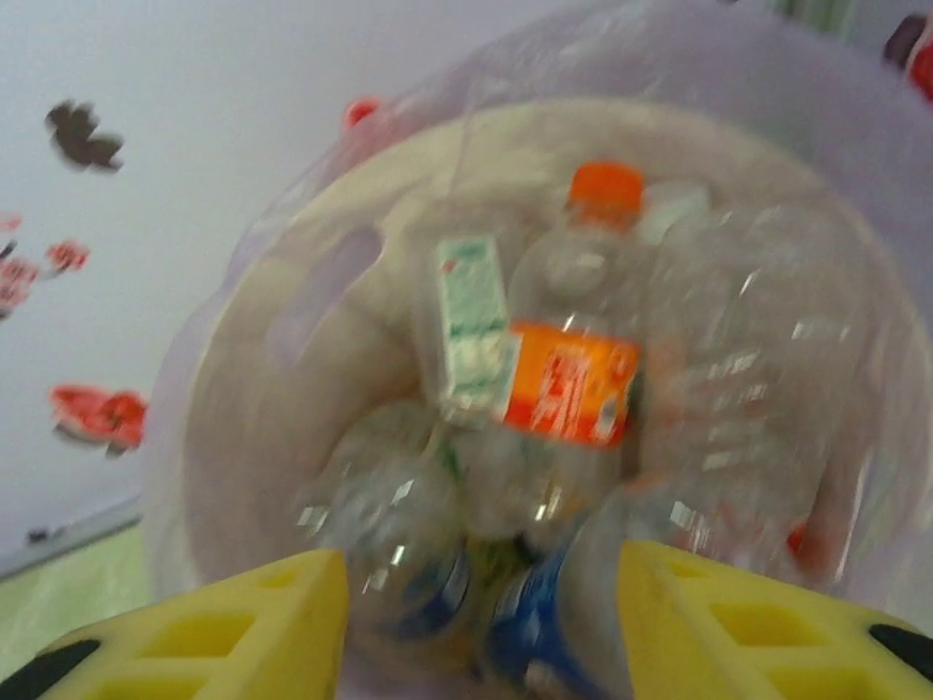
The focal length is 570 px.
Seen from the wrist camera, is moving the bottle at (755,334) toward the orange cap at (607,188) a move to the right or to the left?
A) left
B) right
A

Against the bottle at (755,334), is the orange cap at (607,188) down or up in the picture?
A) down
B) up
B

